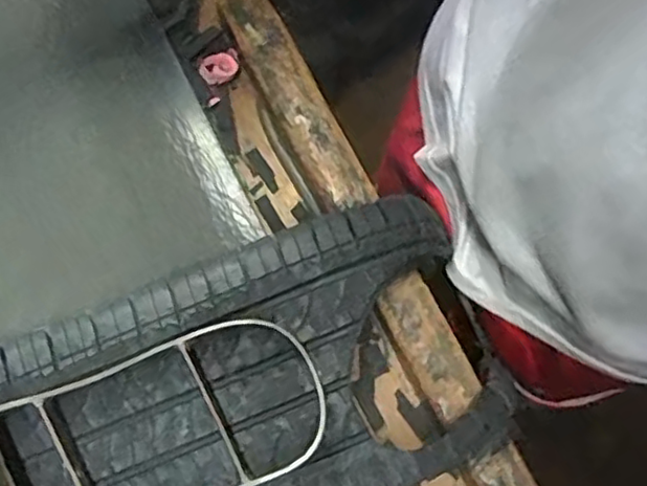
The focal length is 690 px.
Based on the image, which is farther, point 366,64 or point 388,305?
point 366,64

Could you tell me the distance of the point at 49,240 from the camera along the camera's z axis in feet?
1.465

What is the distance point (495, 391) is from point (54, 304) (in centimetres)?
29.1

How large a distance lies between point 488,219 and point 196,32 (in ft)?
0.893

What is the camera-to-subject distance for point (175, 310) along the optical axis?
420mm

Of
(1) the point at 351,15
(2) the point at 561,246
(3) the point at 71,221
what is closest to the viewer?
(2) the point at 561,246

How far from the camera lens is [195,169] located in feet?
1.503

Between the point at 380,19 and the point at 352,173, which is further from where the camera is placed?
the point at 380,19

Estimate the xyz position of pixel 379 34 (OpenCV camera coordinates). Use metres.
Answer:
(0.115, -0.433, 1.477)

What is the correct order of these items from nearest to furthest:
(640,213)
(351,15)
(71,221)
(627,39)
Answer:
(627,39) → (640,213) → (71,221) → (351,15)

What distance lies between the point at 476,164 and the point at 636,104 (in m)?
0.138

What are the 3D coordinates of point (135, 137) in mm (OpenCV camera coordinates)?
(-129, -72, 472)

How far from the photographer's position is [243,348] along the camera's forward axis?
420 mm

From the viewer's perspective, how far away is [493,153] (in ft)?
1.327

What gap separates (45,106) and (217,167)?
12.9 centimetres

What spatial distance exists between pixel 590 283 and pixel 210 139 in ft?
0.839

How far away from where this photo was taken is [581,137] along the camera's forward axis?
0.336m

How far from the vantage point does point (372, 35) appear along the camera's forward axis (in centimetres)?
147.0

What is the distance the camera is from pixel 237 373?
41.7cm

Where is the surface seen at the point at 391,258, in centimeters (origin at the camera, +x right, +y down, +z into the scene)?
(4.3, 1.0, 45.0)

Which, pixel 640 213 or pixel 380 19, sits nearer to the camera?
pixel 640 213

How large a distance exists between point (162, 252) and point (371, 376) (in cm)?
17.2

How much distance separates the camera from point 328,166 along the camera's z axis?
1.619 feet
